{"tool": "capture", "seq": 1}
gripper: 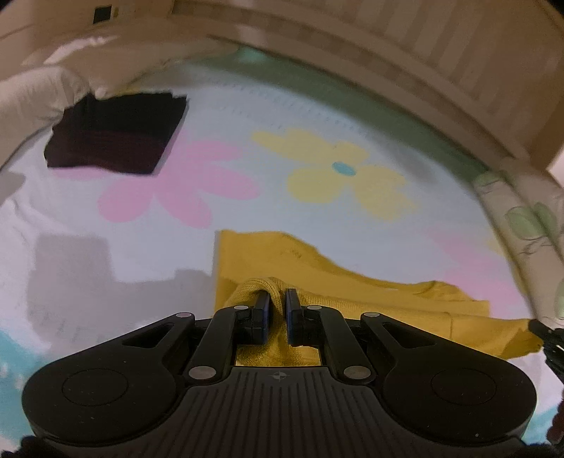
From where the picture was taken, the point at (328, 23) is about 25.5 inches away.
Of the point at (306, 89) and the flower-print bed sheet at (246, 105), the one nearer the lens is the flower-print bed sheet at (246, 105).
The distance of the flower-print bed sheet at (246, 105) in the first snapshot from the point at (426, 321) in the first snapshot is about 19.4 inches.
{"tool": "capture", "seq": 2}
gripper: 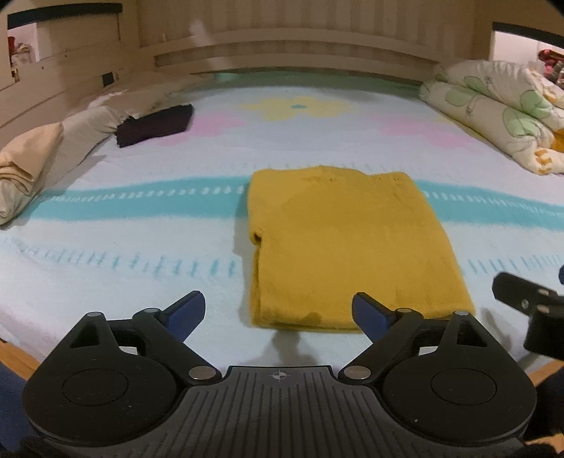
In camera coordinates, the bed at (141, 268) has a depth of 8.9 inches.
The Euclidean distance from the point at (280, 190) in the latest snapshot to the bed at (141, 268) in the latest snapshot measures 6.4 inches.
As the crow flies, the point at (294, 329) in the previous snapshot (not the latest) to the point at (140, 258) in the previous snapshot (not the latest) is 7.0 inches.
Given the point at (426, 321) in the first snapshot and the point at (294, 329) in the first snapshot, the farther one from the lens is the point at (426, 321) in the first snapshot.
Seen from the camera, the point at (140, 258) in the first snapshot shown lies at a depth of 8.6 inches.
